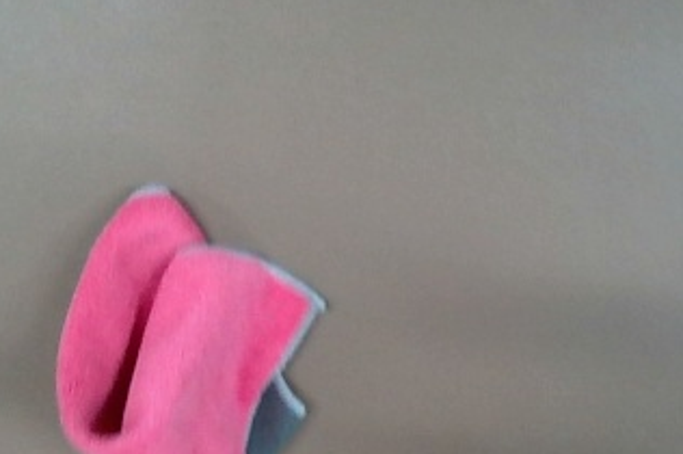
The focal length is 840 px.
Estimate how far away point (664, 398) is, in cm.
45.8
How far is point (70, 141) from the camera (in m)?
0.43
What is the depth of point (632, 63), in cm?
41.8
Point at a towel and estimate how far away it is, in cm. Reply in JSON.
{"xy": [186, 329], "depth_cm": 40.9}
